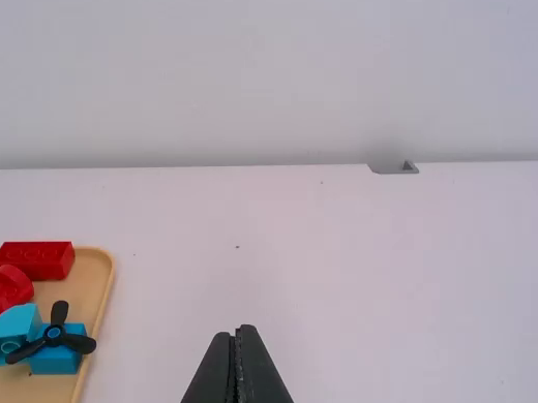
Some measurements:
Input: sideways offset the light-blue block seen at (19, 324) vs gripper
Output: left: 15.6 centimeters
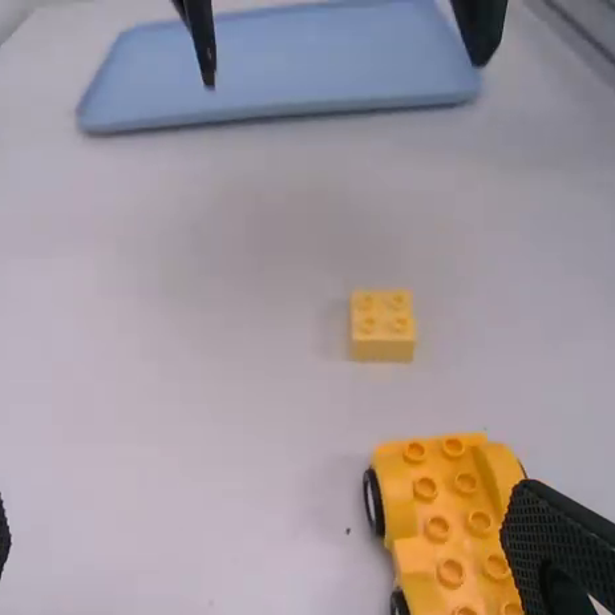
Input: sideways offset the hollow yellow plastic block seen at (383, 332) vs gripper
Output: right: 6.6 centimeters
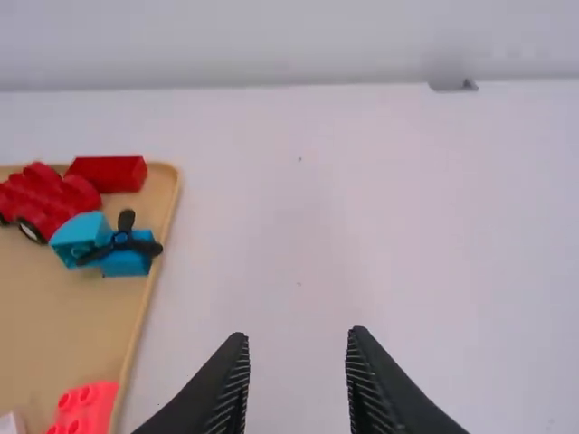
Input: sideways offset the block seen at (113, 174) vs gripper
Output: left: 16.9 centimeters
